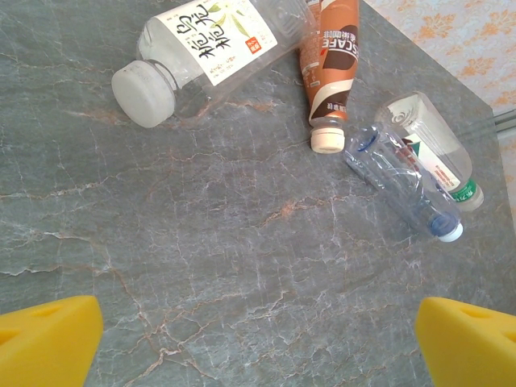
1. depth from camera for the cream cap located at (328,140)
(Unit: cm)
30.3 cm
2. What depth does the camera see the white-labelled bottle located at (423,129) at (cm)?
34.0 cm
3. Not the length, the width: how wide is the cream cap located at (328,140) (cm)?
3.2 cm
